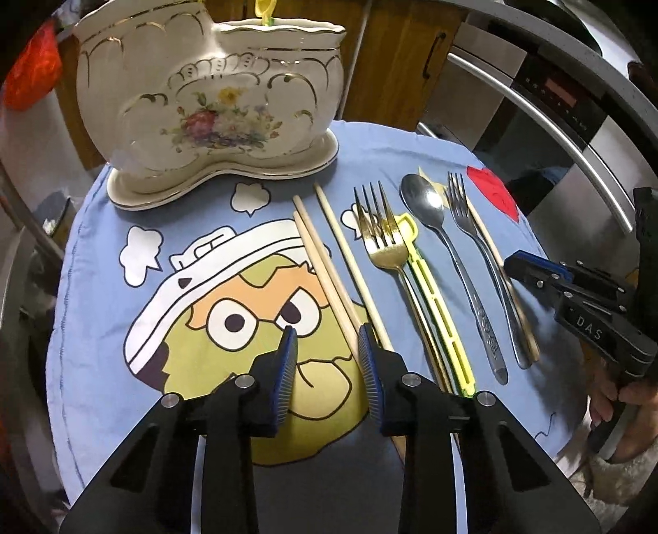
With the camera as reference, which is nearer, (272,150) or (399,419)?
(399,419)

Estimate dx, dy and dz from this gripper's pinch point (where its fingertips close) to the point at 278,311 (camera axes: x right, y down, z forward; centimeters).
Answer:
(-2.8, -1.3, 0.4)

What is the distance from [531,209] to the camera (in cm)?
35.9

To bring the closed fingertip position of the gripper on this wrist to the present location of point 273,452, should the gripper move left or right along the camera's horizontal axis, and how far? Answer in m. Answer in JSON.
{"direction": "left", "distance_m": 0.027}

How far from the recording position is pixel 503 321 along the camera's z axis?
15.7 cm

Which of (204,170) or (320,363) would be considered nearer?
(320,363)

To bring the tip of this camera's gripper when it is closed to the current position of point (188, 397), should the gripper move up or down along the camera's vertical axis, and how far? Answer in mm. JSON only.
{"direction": "down", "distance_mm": 29}

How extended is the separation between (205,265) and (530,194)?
1.715 ft

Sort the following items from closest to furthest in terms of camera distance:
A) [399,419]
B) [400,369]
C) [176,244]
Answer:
[399,419]
[400,369]
[176,244]

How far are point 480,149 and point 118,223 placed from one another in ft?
2.019

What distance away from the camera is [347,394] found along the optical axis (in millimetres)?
118

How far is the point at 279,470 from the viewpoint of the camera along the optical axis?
9.2 cm

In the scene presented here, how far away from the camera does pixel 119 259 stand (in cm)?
12.5

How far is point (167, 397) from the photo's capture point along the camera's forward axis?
0.203 feet

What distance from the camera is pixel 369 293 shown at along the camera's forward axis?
0.485ft

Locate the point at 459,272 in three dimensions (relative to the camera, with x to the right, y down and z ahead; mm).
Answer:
(95, 1, 170)

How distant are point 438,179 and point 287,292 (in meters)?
0.184

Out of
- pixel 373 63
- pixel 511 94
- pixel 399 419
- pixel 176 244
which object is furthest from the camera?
pixel 373 63

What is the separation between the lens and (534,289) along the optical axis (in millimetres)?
176

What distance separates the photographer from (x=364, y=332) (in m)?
0.114

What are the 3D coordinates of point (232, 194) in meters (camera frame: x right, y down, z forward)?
(-0.070, -0.055, 0.167)

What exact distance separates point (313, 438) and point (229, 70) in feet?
0.624

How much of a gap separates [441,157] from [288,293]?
0.229 m

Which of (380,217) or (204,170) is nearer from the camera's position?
(204,170)

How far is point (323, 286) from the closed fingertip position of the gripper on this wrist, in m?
0.030

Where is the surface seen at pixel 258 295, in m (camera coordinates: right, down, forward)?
(-0.039, 0.014, 0.137)

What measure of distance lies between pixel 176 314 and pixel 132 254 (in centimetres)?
5.7
